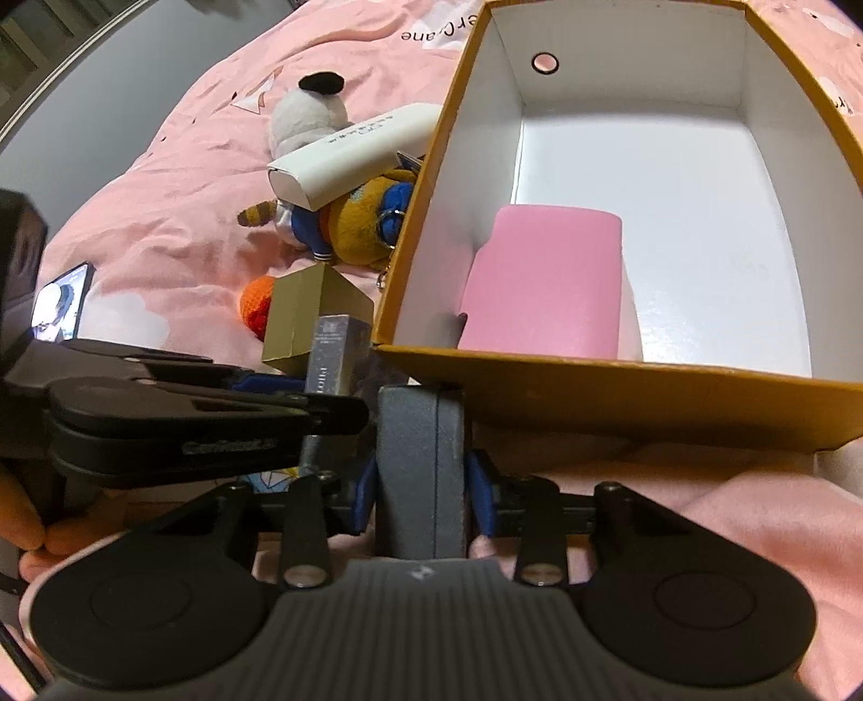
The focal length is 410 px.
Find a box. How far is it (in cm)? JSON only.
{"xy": [310, 293], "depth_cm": 23.3}
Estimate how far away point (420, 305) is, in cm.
16.8
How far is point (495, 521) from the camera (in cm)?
9.4
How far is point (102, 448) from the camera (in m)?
0.08
